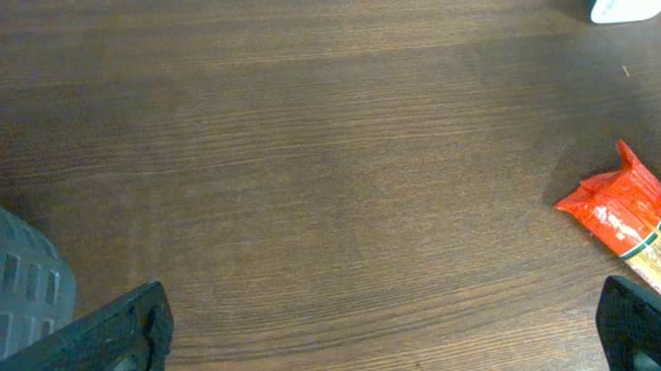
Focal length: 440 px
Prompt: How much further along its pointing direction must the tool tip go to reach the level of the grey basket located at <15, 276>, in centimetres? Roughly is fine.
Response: 13 cm

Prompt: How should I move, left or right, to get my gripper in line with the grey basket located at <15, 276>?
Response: left

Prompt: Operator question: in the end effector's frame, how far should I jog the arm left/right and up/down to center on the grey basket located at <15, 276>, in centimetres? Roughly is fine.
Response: 22 cm left, then 11 cm down

